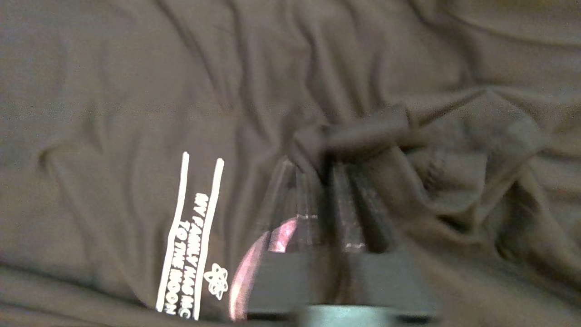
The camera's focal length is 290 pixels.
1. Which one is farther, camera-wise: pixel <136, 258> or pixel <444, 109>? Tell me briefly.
Pixel <136, 258> is more distant.
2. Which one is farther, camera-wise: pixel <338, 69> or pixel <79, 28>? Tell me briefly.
Pixel <79, 28> is more distant.
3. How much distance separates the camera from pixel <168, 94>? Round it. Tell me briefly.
Pixel <168, 94> sits about 19 centimeters away.
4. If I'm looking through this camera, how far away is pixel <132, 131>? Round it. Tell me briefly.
Close to 20 centimeters.
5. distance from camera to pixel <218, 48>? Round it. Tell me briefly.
Depth: 18 centimeters.
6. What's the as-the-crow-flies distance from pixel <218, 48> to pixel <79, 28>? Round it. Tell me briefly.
I'd say 11 centimeters.
